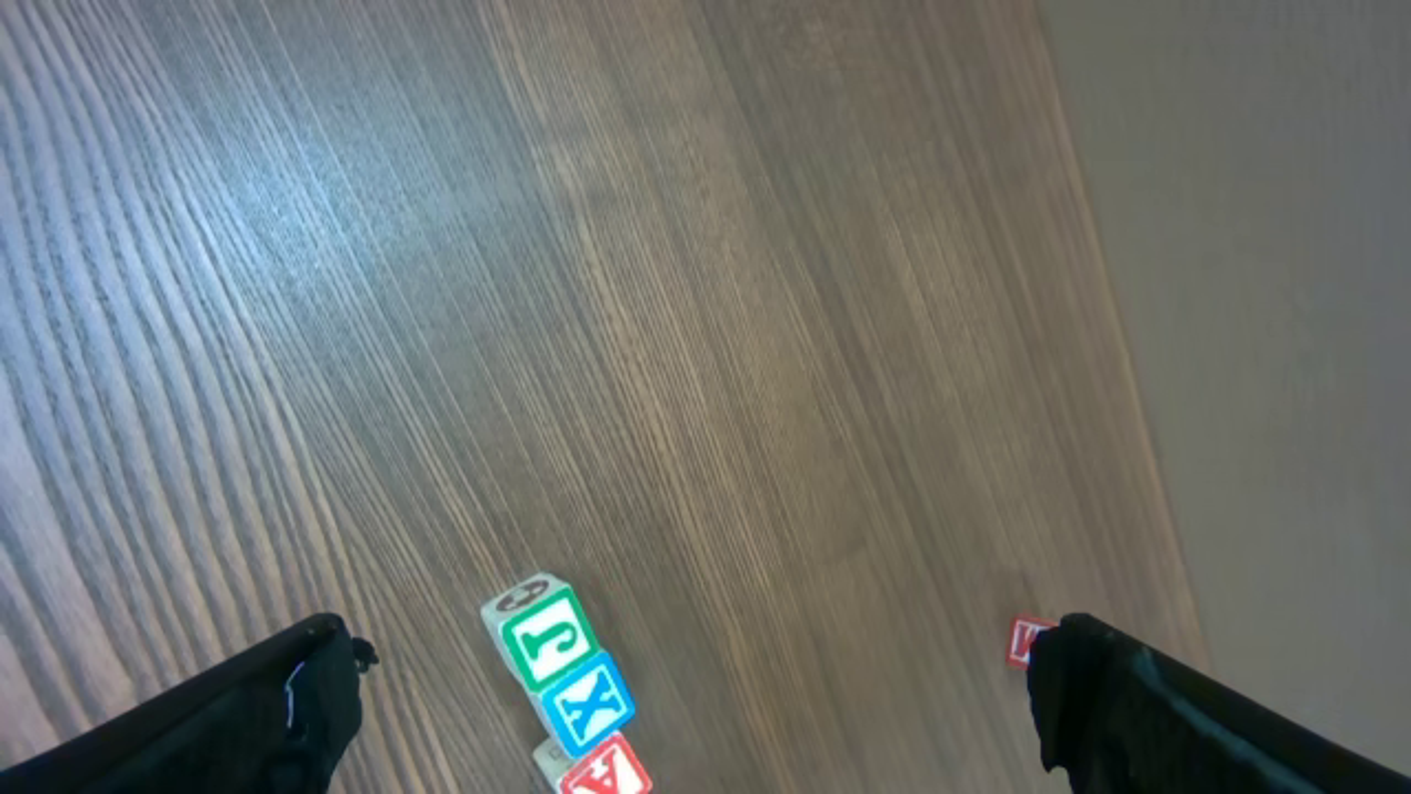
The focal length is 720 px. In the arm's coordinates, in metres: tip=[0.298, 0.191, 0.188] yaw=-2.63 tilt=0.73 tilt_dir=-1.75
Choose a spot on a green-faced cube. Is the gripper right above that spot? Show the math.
Green-faced cube: at (536, 620)
Spot straight below the gripper: (437, 522)
Error right in the picture: about 0.030 m
Error up in the picture: about -0.034 m
Picture right, in the arm's axes = (cos(yaw), sin(yaw)) = (cos(-2.63), sin(-2.63)) = (-0.872, -0.490)
Picture up, in the arm's axes = (-sin(yaw), cos(yaw)) = (0.490, -0.872)
Move = error right * picture right + error up * picture up = 0.030 * (-0.872, -0.490) + (-0.034) * (0.490, -0.872) = (-0.043, 0.015) m
Goal = tip + move = (0.298, 0.191) + (-0.043, 0.015) = (0.255, 0.206) m
Distance to move = sqrt((-0.043)^2 + 0.015^2) = 0.046 m
Lined up (within 0.02 m)? 0.046 >= 0.02, so no
